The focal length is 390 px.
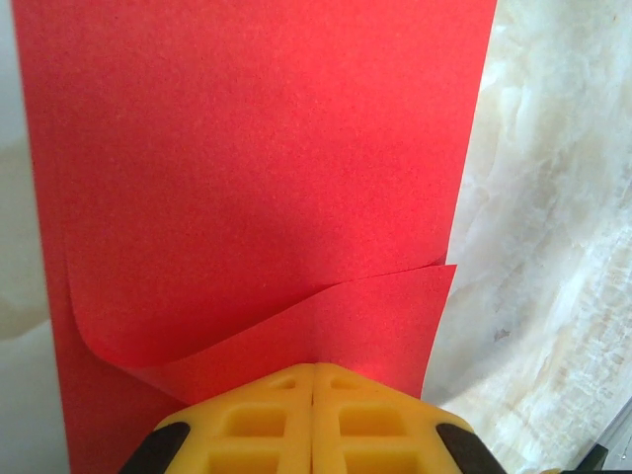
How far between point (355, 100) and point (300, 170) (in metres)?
0.018

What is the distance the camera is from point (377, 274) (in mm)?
98

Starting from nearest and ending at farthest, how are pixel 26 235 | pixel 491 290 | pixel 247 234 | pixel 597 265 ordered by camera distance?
pixel 26 235 → pixel 247 234 → pixel 491 290 → pixel 597 265

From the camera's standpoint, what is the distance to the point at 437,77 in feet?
0.298

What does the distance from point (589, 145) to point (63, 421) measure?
196mm

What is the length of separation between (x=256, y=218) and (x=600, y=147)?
6.80 inches

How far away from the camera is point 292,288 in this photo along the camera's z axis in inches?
3.27

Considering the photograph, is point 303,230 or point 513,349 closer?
point 303,230

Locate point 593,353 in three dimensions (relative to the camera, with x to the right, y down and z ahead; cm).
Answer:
(20.4, 8.1, 27.6)

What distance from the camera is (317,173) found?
7.8 cm

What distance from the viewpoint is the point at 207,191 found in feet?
0.214

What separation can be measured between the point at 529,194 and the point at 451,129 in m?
0.059

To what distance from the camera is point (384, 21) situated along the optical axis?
77mm

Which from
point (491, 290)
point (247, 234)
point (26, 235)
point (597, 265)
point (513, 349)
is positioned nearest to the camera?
point (26, 235)

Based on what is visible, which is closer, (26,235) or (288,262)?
(26,235)

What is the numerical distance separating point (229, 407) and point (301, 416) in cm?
1.3

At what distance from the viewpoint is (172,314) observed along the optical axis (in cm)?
6.8

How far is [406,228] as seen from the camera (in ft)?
0.327

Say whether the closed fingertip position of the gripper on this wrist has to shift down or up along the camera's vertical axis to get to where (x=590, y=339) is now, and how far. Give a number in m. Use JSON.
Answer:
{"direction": "down", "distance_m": 0.032}

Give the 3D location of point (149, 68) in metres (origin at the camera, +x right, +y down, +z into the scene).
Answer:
(-0.022, -0.024, 0.054)

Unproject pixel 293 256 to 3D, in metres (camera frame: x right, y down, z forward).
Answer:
(-0.003, 0.003, 0.081)

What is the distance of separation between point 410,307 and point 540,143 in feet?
0.252

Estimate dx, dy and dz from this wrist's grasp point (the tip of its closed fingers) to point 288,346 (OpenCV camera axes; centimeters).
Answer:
(-0.5, -1.1, -0.7)

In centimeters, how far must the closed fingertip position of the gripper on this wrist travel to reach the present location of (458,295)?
6.1

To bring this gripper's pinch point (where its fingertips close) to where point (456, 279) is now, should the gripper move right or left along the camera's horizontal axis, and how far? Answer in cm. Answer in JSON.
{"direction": "right", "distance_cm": 4.6}

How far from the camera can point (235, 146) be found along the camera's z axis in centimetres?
6.6

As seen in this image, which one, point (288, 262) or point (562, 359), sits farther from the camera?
point (562, 359)
